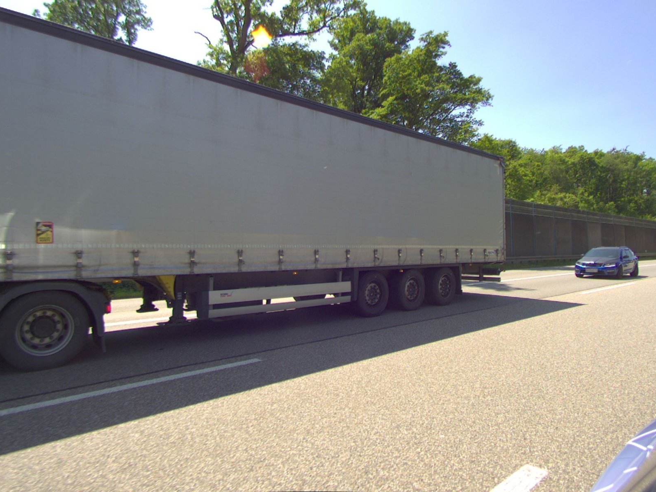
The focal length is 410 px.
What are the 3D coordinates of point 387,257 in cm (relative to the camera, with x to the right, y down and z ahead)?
(127, 24, 871)

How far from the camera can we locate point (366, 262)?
27.1 feet

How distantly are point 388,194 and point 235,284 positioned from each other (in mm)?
3789

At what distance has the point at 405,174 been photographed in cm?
913

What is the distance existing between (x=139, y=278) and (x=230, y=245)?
141cm

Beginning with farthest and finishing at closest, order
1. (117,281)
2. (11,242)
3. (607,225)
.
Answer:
(607,225) > (117,281) > (11,242)

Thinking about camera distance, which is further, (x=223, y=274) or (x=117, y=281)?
(x=223, y=274)

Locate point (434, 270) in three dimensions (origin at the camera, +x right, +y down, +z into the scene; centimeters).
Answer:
(264, 58, 1023)

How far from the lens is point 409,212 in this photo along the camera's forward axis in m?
9.20

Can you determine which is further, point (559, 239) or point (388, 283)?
point (559, 239)

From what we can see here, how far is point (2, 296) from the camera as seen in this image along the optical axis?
15.4 ft

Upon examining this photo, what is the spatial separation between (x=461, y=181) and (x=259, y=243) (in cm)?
627

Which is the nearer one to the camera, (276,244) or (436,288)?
(276,244)

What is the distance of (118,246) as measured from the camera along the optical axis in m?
5.21

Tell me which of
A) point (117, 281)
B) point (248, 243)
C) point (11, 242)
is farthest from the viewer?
point (248, 243)

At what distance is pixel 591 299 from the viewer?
11.4 meters

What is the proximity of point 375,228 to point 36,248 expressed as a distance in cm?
582

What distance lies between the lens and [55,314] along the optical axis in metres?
5.05

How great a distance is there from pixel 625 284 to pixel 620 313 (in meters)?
8.18

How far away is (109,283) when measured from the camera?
18.5 feet

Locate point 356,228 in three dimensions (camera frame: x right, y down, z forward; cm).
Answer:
(57, -34, 812)

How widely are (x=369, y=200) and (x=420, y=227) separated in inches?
67.2

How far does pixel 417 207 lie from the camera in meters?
9.40
